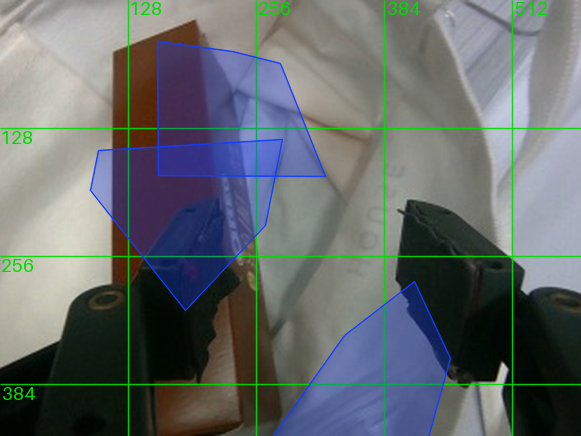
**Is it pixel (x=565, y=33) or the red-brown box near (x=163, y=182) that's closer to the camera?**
pixel (x=565, y=33)

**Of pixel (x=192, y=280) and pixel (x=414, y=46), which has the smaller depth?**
pixel (x=192, y=280)

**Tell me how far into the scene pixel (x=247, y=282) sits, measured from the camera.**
171mm

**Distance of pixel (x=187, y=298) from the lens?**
74mm

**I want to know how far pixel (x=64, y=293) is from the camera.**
217mm

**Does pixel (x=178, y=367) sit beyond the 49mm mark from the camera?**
yes

